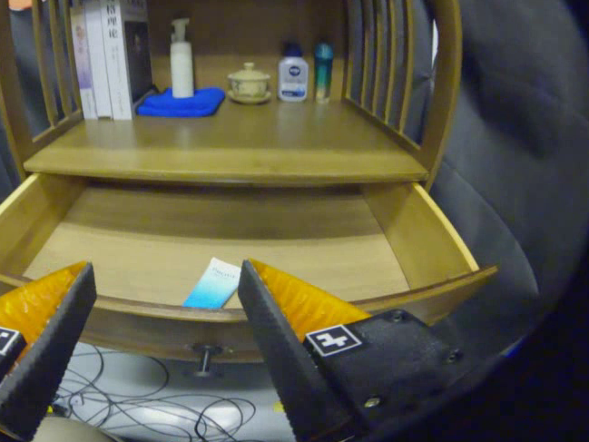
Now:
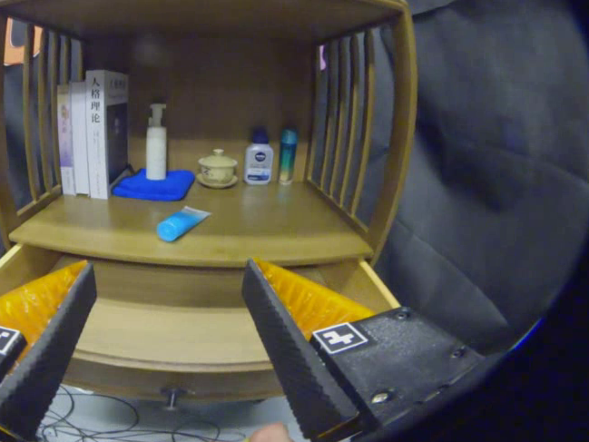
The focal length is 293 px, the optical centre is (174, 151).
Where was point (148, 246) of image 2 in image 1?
[179, 164]
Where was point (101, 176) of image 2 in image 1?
[123, 95]
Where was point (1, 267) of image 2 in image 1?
[14, 201]
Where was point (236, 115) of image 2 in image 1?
[265, 32]
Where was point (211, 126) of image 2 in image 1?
[238, 44]
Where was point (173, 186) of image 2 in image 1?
[202, 102]
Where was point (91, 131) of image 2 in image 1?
[109, 48]
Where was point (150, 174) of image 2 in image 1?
[176, 92]
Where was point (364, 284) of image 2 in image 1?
[419, 209]
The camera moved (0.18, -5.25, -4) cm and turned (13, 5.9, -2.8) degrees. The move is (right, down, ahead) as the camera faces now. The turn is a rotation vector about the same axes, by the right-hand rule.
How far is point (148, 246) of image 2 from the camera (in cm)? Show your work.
In image 1: (179, 164)
Lens distortion: too large to triangulate
Depth by eye: about 36.4 cm
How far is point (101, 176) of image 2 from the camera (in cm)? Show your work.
In image 1: (123, 95)
Lens distortion: too large to triangulate
Depth by eye: about 52.5 cm
